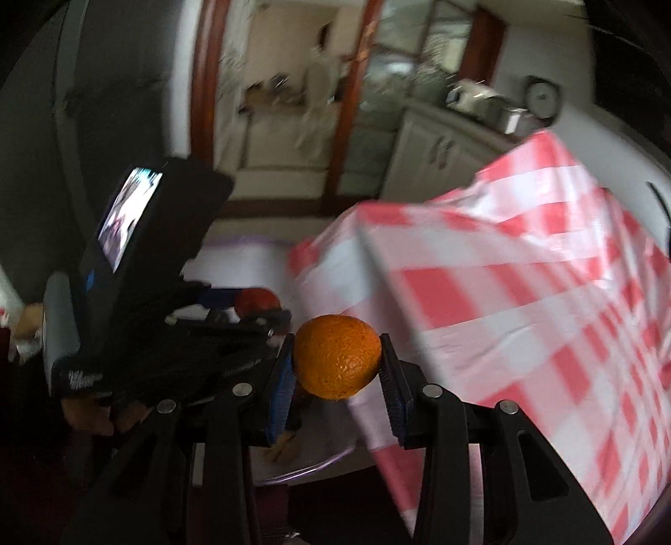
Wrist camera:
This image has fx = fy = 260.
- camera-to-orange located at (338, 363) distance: 0.10 meters
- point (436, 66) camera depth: 1.04 meters
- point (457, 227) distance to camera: 0.27 meters
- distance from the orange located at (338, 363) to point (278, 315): 0.10 meters
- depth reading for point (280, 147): 2.33 meters
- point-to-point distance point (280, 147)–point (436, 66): 1.73 meters
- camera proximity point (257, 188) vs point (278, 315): point (278, 315)
